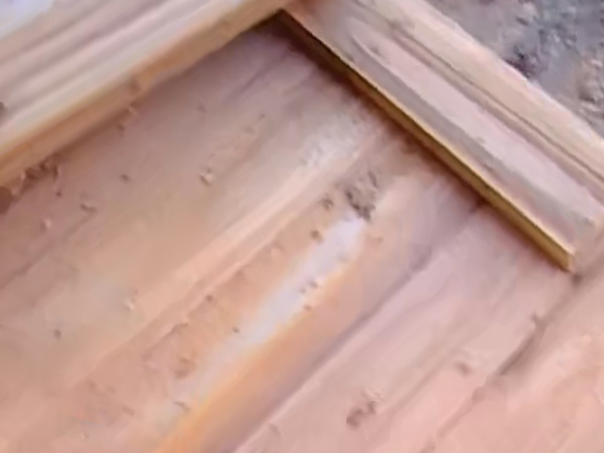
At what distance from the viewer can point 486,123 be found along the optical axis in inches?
20.40

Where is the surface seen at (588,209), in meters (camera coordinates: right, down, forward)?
(0.157, -0.009, 0.483)

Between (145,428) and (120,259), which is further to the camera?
(120,259)

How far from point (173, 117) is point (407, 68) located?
0.148 metres

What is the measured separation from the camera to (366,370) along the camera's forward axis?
0.476 metres

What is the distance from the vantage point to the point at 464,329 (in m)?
0.478

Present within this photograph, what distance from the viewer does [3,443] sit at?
0.478 m

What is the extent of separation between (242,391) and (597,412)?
7.27 inches

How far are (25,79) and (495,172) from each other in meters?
0.271

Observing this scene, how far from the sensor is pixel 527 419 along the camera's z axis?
45.7 centimetres

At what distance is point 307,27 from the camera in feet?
1.927

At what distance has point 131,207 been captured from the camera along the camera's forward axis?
1.793 feet

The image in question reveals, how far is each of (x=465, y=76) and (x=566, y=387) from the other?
192mm

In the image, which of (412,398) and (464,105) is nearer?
(412,398)

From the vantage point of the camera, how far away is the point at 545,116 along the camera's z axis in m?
0.508

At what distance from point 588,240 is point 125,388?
0.262 m

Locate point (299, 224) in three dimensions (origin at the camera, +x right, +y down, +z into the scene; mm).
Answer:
(-1, -1, 523)

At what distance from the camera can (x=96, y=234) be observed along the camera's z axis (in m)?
0.542

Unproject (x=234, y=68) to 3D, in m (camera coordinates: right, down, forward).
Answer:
(-0.042, -0.100, 0.579)

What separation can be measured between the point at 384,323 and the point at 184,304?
11.2 cm
